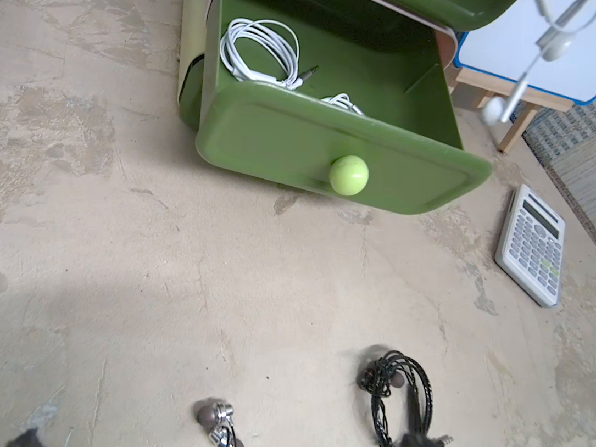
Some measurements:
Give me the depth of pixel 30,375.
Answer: around 18 cm
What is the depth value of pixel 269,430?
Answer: around 24 cm
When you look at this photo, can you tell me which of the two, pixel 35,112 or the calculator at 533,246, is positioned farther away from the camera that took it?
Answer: the calculator at 533,246
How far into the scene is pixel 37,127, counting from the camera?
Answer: around 25 cm
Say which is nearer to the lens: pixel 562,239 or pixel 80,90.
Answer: pixel 80,90
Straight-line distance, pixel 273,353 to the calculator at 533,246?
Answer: around 38 cm
